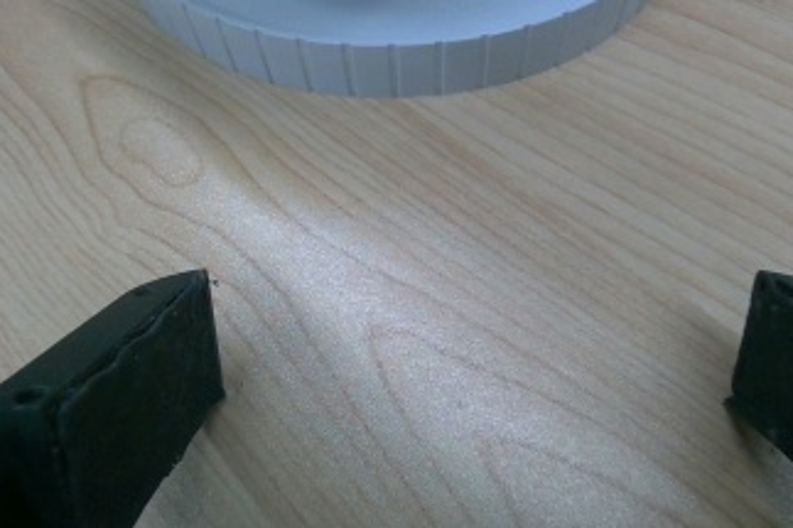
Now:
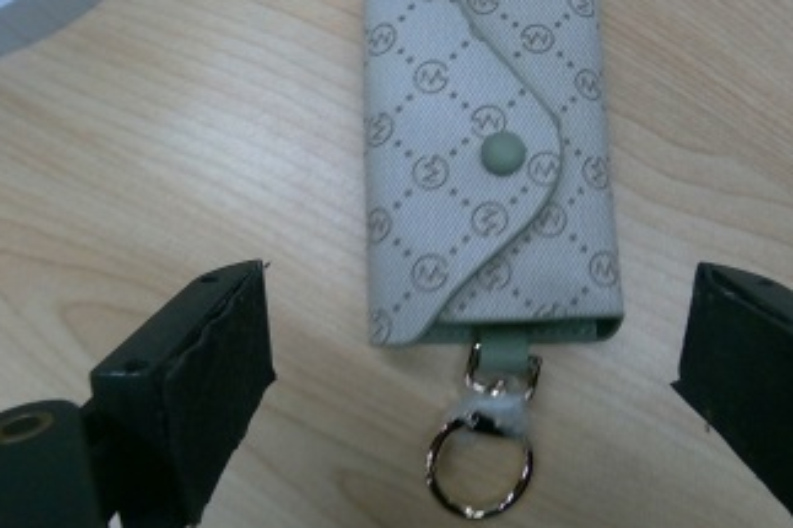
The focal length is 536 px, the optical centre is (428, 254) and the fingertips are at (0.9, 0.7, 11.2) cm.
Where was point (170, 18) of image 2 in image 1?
[652, 94]
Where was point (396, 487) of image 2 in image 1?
out of view
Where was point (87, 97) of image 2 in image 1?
[544, 158]
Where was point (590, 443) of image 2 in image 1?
out of view
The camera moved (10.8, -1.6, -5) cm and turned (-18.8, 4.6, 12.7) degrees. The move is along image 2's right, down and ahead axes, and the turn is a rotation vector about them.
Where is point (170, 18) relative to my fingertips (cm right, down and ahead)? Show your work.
In image 1: (652, 94)
Lens distortion: small
Corrected for the turn = (652, 94) rotated by (18.8, -4.6, -12.7) degrees = (572, -169)
Parallax in x = 572 - 170 = 402 px
Pixels from centre = 572 - 428 = 144 px
Depth = (focal length * move right - pixels from centre * move ahead) / parallax = (536 * 10.8 - 144 * (-5)) / 402 = (5788.8 - (-720)) / 402 = 6508.8 / 402 = 16.2 cm
Right of the camera = (x - centre x) * depth / focal length = (170 - 428) * 16.2 / 536 = -7.8 cm
Down from the camera = (y - centre y) * depth / focal length = (18 - 254) * 16.2 / 536 = -7.1 cm
From the fingertips = (right, down, depth) - fingertips = (-7.8, -7.1, 16.2) - (0.9, 0.7, 11.2) = (-8.7, -7.8, 5.0) cm
Between the fingers? no
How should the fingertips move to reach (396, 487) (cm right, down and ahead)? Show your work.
In image 1: out of view, so can't triangulate
Depth ≈ 14.0 cm
Right of the camera = (x - centre x) * depth / focal length = (396 - 428) * 14.0 / 536 = -0.8 cm
Down from the camera = (y - centre y) * depth / focal length = (487 - 254) * 14.0 / 536 = 6.1 cm
From the fingertips = (right, down, depth) - fingertips = (-0.8, 6.1, 14.0) - (0.9, 0.7, 11.2) = (-1.7, 5.4, 2.8) cm
Between the fingers? no
